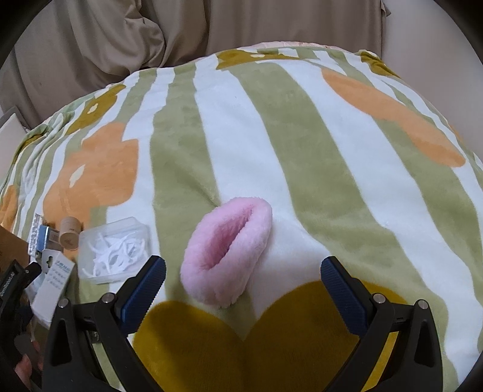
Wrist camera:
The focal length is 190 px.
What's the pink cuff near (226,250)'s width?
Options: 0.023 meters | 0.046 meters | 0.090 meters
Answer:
0.046 meters
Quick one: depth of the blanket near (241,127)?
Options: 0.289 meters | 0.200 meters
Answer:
0.200 meters
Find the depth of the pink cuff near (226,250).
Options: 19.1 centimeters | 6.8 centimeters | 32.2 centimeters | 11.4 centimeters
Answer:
11.4 centimeters
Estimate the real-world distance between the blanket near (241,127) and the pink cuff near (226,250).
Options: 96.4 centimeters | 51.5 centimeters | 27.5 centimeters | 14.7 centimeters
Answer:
14.7 centimeters
